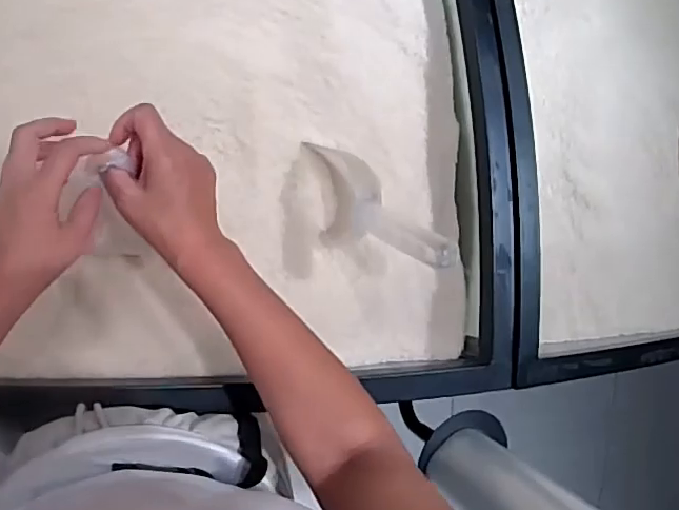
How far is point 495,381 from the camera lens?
0.69 meters

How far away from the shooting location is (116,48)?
595 millimetres

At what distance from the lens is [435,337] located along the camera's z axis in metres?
0.76

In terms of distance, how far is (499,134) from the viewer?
2.310 feet

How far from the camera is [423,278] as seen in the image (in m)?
0.75

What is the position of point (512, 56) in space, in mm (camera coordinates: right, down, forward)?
(215, -216, 714)

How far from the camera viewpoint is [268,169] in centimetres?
70.3

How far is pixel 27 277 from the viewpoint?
1.341 ft

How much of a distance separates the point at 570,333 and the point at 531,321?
173 millimetres

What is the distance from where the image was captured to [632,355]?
2.509 ft

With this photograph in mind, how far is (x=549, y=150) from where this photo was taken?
0.84 meters

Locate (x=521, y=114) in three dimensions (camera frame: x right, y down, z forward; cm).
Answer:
(21.8, -15.0, 71.4)

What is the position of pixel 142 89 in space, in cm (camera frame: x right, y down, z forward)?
(-19.2, -16.7, 61.6)
